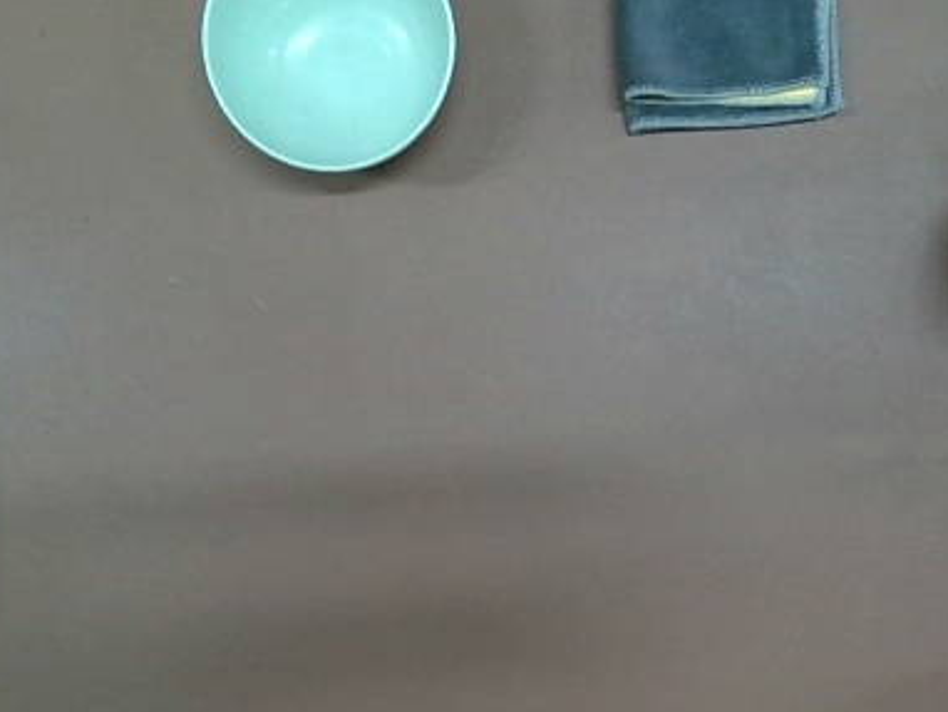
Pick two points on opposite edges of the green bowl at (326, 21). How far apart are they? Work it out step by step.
Real size ≈ 13.7 cm
Edge pixels: (204, 39), (455, 39)
Size in the image = 455 − 204 = 251 px
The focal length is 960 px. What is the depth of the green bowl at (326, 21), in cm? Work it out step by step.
Depth = focal length × real size / size in the image = 960 × 13.7 / 251 = 52.4 cm
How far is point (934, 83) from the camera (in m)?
0.549
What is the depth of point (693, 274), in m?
0.567
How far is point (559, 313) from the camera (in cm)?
57.3
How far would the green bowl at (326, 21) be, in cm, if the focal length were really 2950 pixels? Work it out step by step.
Depth = focal length × real size / size in the image = 2950 × 13.7 / 251 = 161.0 cm
